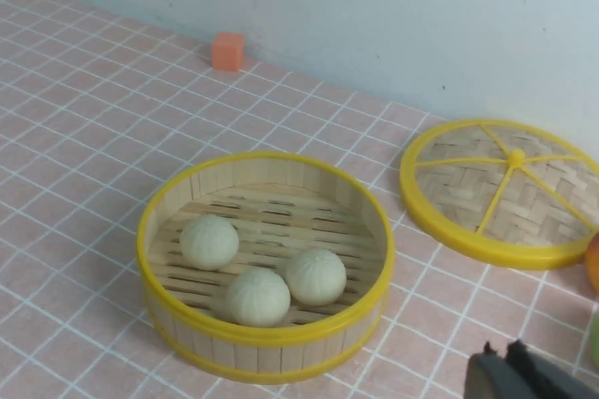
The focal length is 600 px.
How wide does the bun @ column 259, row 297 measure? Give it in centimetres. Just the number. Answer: 5
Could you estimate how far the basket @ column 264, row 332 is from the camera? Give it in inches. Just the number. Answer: 18
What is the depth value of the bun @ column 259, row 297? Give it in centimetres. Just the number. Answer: 46
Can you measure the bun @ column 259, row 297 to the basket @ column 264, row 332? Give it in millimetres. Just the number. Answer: 29
